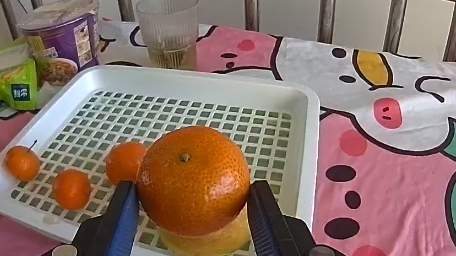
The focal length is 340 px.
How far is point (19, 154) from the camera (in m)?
0.31
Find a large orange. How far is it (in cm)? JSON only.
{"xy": [193, 183], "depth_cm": 10.5}
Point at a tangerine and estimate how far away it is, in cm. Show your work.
Location: (125, 158)
Opposite edges: (115, 184), (130, 141)
Size in the image = √((130 − 115)² + (184 − 141)²) = 46 px
Physical size ≈ 4.2 cm
Distance = focal length × physical size ÷ size in the image = 340 × 4.2 ÷ 46 = 31.0 cm
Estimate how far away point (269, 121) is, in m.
0.38
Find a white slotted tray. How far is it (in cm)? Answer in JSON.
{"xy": [107, 105], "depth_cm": 43.0}
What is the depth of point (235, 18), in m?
1.75
